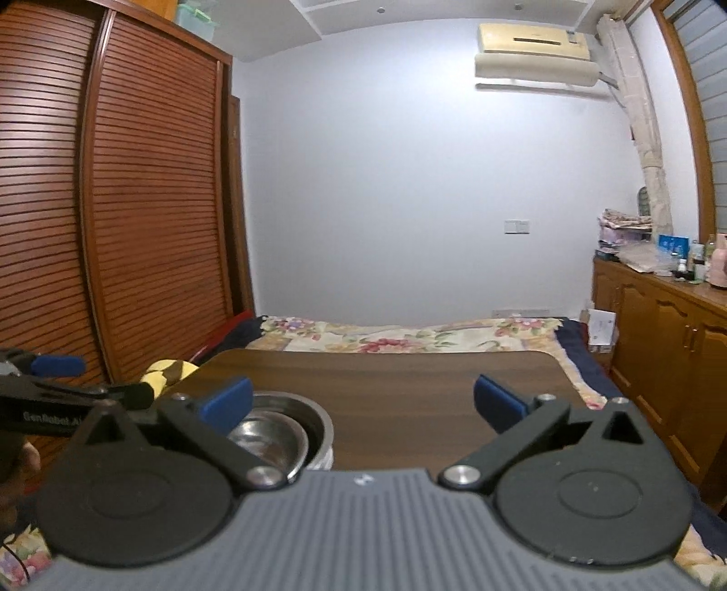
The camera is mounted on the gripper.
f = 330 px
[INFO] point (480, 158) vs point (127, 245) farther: Point (480, 158).
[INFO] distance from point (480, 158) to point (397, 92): 0.71 m.
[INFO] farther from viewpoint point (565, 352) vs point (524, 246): Point (524, 246).
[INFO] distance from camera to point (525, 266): 2.04 m.
